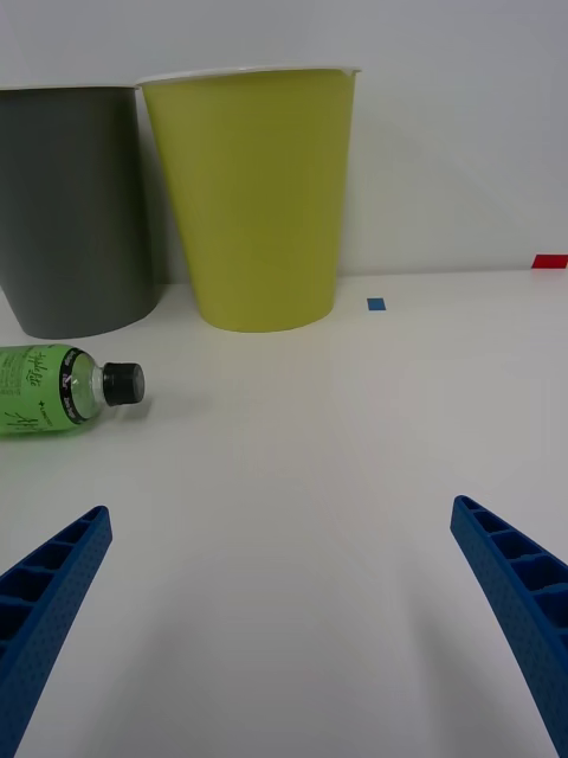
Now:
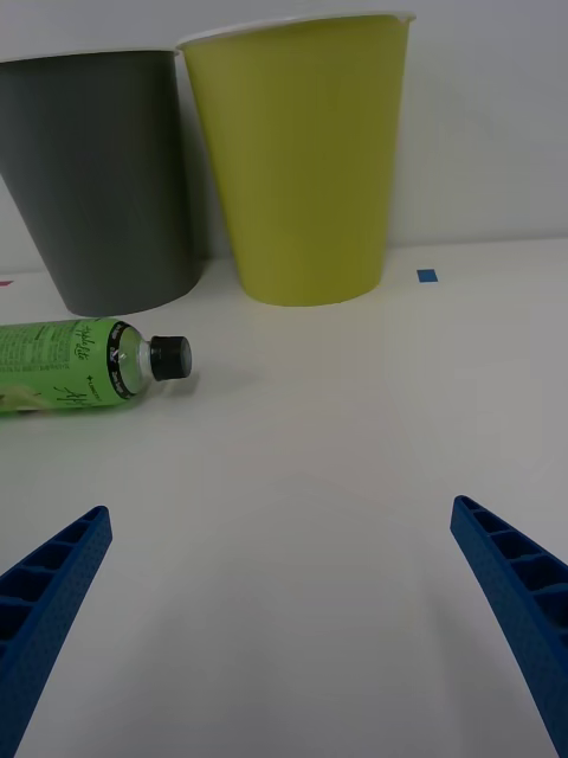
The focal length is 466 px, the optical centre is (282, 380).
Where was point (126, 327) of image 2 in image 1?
[79, 353]
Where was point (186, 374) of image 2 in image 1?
[138, 400]
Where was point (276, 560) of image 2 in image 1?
[219, 581]
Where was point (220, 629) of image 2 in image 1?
[162, 650]
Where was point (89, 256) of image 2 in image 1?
[45, 280]
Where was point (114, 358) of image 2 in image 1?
[66, 384]
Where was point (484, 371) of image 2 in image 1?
[423, 397]
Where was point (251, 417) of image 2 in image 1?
[202, 442]
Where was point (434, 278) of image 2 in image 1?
[383, 307]
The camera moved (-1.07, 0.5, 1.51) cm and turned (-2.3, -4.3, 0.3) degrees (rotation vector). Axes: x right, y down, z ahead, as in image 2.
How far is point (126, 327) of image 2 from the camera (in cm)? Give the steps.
Match in image 1: (79, 353)
Lens distortion: small
Without the rotation = (79, 353) rotated by (2.3, 4.3, -0.3) degrees = (119, 336)
Parallax in y = 336 - 327 = 9 px, too small to triangulate
Depth ~ 32.6 cm
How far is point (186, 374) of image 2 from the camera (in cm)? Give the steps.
Match in image 1: (138, 400)
Lens distortion: small
Without the rotation = (138, 400) rotated by (2.3, 4.3, -0.3) degrees = (176, 382)
Parallax in x = 176 - 186 = -10 px
Pixels from centre = 176 - 282 = -106 px
Depth = (focal length * move right - pixels from centre * move ahead) / parallax = (466 * (-1.07) - (-106) * 1.51) / (-10) = (-498.62 - (-160.06)) / (-10) = -338.56 / (-10) = 33.9 cm
